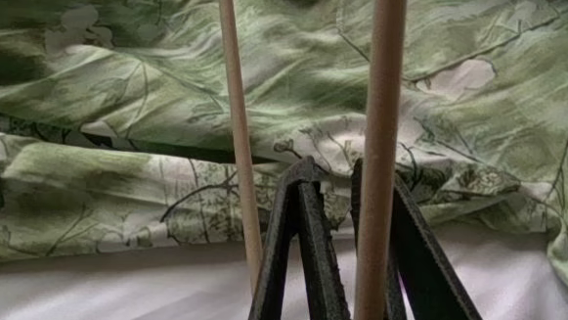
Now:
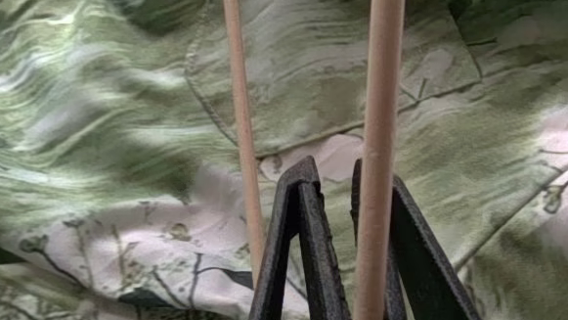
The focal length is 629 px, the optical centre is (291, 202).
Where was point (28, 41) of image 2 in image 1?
[203, 20]
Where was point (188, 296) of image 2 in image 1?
[410, 161]
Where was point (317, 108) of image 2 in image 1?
[449, 45]
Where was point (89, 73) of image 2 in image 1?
[270, 37]
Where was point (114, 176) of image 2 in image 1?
[306, 105]
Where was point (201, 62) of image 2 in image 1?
[348, 23]
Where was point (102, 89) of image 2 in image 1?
[283, 46]
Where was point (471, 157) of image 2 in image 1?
out of view
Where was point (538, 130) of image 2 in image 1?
out of view
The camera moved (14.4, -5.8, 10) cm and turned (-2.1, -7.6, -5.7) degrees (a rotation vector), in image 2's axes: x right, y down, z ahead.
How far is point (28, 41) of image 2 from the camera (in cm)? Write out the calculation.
Same point in image 1: (203, 20)
Lens distortion: small
Without the rotation = (203, 20) rotated by (2.1, 7.6, 5.7) degrees = (306, -7)
Shift in x = 306 − 28 = 278 px
Pixels from centre = 306 − 291 = 15 px
Depth = (focal length × move right − pixels from centre × move ahead) ÷ shift = (629 × 14.4 − 15 × 10) ÷ 278 = (9057.6 − 150) ÷ 278 = 8907.6 ÷ 278 = 32.0 cm
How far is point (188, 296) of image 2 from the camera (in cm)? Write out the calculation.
Same point in image 1: (410, 161)
Lens distortion: small
Without the rotation = (410, 161) rotated by (2.1, 7.6, 5.7) degrees = (504, 153)
Shift in x = 504 − 188 = 316 px
Pixels from centre = 504 − 291 = 213 px
Depth = (focal length × move right − pixels from centre × move ahead) ÷ shift = (629 × 14.4 − 213 × 10) ÷ 316 = (9057.6 − 2130) ÷ 316 = 6927.6 ÷ 316 = 21.9 cm
